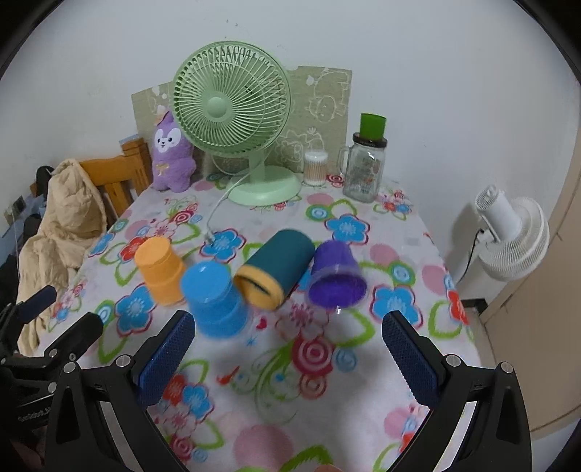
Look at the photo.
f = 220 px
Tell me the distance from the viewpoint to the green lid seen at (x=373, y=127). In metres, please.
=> 0.358 m from the camera.
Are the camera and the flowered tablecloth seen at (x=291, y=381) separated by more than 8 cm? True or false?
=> True
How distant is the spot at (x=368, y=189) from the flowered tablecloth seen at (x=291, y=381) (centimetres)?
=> It comes to 38.1 cm.
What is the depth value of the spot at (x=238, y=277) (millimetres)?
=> Looks like 267 mm.
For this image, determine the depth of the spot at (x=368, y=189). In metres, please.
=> I'd estimate 0.429 m.
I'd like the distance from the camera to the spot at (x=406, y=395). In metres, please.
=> 0.183 m, roughly.
